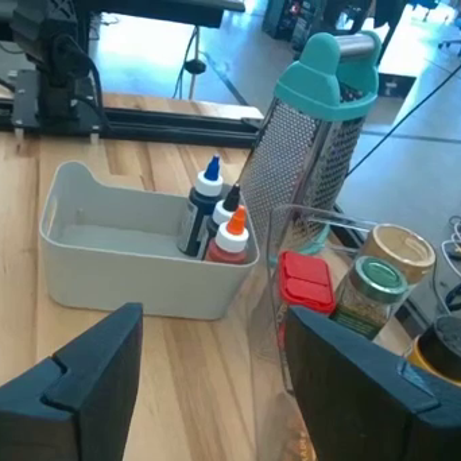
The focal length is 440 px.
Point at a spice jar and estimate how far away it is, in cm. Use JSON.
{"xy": [371, 290], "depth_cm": 35.4}
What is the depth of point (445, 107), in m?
4.081
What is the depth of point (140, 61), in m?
3.442
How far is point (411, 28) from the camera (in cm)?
468.8
